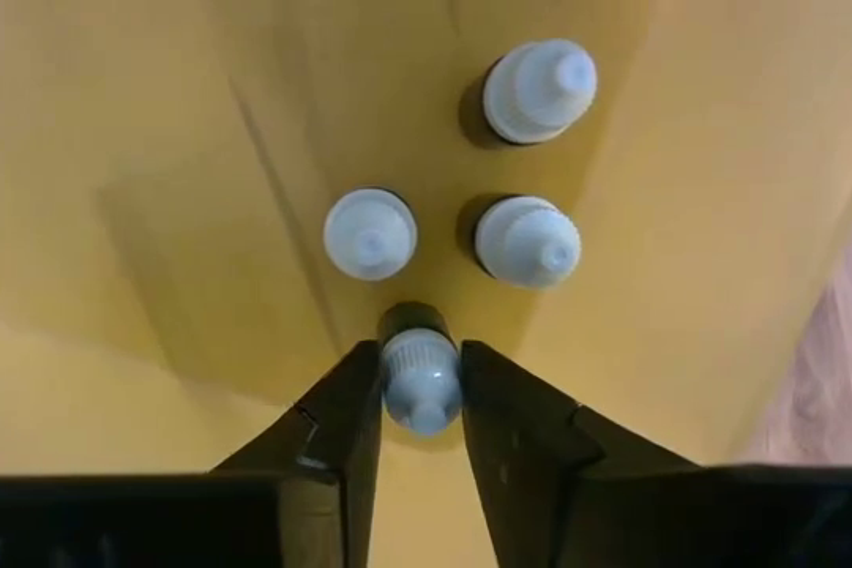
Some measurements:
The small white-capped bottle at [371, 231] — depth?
roughly 9.2 centimeters
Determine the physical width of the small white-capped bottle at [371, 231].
roughly 1.7 centimeters
